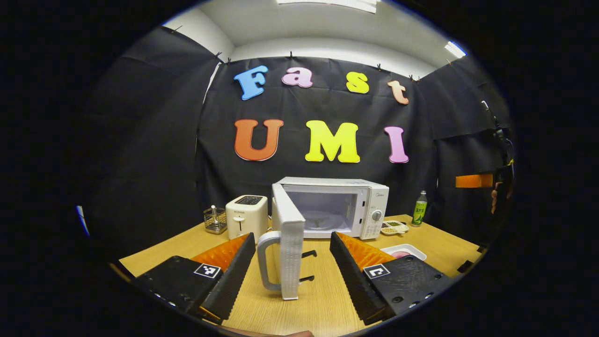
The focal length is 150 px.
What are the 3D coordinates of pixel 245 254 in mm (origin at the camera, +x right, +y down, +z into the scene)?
(-45, 83, 106)

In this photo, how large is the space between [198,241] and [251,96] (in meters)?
1.009

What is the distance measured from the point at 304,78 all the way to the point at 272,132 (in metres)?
0.524

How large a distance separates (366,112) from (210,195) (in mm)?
1247

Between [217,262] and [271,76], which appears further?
[271,76]

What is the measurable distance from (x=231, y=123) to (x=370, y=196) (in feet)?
3.009

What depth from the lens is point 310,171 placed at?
2.906 ft

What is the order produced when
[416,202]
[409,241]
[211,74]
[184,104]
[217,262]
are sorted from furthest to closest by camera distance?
[211,74], [184,104], [416,202], [409,241], [217,262]

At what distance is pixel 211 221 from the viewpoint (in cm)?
48.7

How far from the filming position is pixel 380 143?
859 mm

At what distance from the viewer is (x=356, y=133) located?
0.888 m

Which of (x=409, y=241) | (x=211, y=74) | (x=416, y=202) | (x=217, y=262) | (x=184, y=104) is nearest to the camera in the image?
(x=217, y=262)

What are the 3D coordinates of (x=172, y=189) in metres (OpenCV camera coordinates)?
(-0.737, 0.123, 0.648)

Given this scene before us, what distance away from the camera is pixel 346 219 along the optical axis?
573 mm

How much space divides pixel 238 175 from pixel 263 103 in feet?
1.829

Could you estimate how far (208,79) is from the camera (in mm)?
781

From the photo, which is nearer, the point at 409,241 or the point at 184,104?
the point at 409,241

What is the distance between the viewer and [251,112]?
34.69 inches

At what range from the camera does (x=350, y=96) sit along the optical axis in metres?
0.891

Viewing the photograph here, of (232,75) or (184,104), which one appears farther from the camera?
(232,75)

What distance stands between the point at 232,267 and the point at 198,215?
1026 mm

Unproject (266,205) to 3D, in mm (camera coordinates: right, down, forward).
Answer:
(-121, 151, 546)

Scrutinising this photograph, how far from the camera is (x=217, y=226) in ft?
1.595
